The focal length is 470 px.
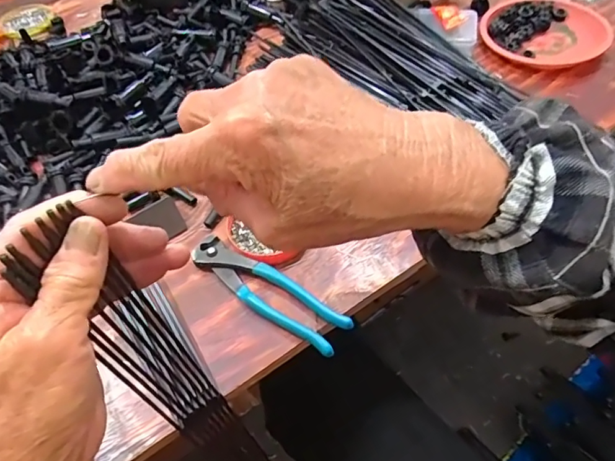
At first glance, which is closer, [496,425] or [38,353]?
[38,353]

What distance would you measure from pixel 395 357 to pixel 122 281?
3.413ft

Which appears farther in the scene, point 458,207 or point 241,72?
point 241,72

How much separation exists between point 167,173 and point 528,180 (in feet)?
0.488

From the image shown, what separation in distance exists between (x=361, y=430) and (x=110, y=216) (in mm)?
391

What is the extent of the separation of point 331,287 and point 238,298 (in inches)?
3.31

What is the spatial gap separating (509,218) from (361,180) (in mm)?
68

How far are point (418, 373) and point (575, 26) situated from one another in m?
0.834

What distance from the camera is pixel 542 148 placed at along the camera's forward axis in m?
0.199

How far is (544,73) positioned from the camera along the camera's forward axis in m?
0.585

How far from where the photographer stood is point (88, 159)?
0.538m

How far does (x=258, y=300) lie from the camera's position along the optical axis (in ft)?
1.348

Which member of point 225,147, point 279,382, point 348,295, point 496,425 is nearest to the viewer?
point 225,147

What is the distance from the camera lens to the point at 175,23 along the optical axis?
67.3cm

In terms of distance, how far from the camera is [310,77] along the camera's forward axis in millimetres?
193

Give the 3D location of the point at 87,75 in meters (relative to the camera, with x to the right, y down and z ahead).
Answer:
(-0.271, -0.190, 0.573)

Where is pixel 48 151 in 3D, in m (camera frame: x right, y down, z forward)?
(-0.309, -0.094, 0.556)

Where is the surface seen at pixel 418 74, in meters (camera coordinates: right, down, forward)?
(0.130, -0.182, 0.545)

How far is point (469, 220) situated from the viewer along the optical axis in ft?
0.634

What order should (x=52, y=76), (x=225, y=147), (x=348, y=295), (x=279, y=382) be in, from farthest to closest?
(x=52, y=76) → (x=279, y=382) → (x=348, y=295) → (x=225, y=147)

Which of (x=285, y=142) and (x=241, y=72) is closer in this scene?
(x=285, y=142)

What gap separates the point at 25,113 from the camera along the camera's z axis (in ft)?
1.837

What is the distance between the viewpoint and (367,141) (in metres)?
0.181
